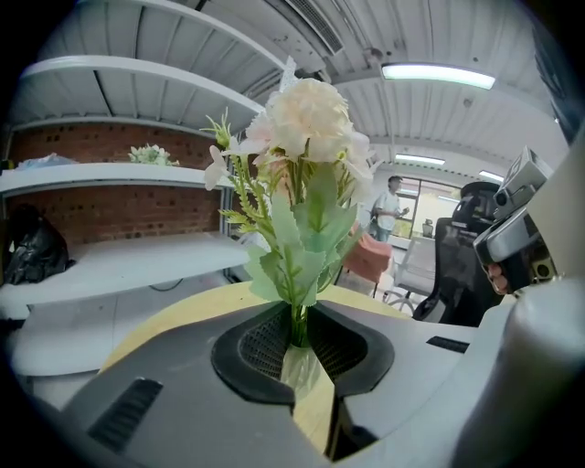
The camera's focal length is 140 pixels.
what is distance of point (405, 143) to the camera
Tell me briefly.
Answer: It's roughly 2.30 m from the lens.
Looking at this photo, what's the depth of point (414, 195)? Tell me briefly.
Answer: About 3.93 m from the camera.
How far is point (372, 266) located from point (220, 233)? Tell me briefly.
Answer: Around 1.56 m.
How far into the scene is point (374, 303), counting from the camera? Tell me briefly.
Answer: Looks like 0.31 m.
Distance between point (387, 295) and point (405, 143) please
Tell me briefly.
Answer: Roughly 3.22 m.
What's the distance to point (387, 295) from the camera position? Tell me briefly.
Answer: That's 1.67 m.
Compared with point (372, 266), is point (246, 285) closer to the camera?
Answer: Yes.
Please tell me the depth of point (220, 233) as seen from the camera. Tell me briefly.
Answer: It's about 1.12 m away.
